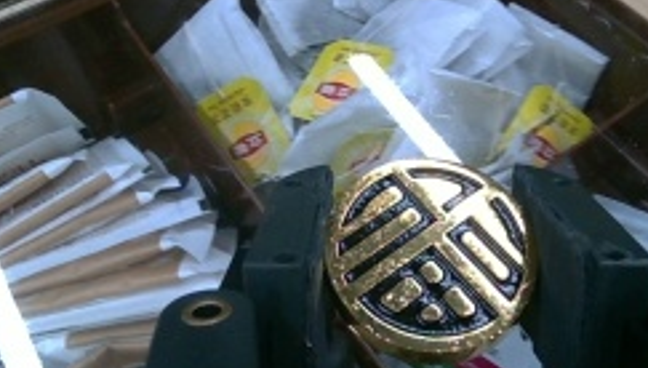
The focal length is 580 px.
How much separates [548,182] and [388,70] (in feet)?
0.289

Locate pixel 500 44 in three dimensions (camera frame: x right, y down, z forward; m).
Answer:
(0.057, -0.045, 0.183)

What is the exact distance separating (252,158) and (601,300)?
0.435 feet

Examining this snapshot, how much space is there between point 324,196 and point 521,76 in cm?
12.2

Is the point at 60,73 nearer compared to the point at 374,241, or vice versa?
the point at 374,241

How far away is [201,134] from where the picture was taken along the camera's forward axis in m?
0.169

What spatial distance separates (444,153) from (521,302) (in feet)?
0.293

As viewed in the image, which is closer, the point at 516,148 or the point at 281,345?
the point at 281,345

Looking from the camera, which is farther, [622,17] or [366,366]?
[622,17]

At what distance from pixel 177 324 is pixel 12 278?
0.362 feet

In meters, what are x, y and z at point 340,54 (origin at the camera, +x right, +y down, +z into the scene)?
(0.006, -0.042, 0.189)

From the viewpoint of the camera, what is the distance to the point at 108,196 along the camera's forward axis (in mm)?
175

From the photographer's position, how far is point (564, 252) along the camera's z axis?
78mm

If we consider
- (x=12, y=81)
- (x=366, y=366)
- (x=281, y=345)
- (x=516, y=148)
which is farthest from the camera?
(x=12, y=81)

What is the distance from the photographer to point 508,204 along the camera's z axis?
9.2 centimetres

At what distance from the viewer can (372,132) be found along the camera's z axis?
0.165m

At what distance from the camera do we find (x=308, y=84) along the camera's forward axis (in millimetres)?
190

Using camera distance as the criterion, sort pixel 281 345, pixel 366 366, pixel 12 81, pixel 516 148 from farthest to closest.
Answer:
pixel 12 81 > pixel 516 148 > pixel 366 366 > pixel 281 345

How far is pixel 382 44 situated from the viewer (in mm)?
185

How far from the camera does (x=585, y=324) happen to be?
0.235 feet

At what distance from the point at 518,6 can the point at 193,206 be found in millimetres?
130

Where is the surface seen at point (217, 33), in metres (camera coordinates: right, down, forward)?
(-0.035, -0.050, 0.194)

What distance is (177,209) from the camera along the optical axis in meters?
0.169
